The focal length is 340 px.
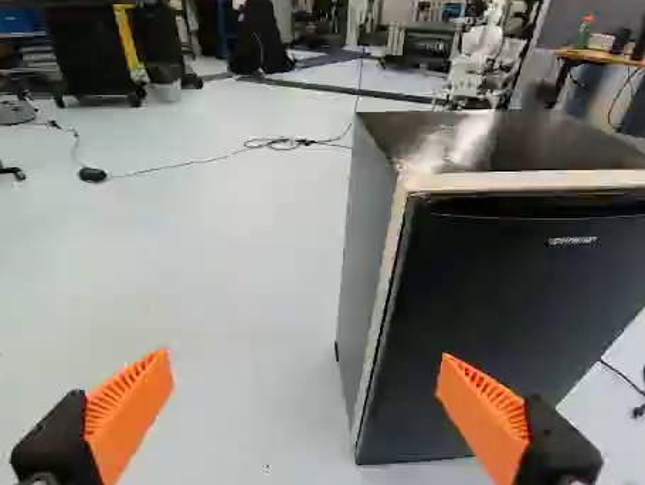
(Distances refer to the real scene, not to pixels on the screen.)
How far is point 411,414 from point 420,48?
660.1 cm

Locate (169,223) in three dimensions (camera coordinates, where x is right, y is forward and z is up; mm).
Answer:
(-849, 1868, 100)

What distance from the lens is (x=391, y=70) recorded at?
248.41 inches

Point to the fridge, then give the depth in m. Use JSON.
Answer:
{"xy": [529, 321], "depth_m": 0.577}

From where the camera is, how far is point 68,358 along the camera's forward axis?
1085mm

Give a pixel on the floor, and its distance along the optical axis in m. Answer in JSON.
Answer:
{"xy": [226, 271], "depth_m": 1.533}

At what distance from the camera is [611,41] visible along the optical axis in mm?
2636

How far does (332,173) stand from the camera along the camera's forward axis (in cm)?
252.8

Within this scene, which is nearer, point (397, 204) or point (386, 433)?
point (397, 204)

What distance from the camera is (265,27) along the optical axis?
5355 millimetres

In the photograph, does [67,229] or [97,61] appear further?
[97,61]

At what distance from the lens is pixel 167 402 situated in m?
0.97

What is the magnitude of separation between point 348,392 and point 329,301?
0.48 metres

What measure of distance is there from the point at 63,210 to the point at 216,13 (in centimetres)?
594.3

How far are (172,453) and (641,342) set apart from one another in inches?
66.89

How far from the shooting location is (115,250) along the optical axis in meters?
1.64

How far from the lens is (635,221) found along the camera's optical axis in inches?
19.04

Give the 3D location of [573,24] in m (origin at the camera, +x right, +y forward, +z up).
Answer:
(1.896, 2.803, 1.633)

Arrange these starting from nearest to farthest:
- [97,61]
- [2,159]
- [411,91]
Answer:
1. [2,159]
2. [97,61]
3. [411,91]
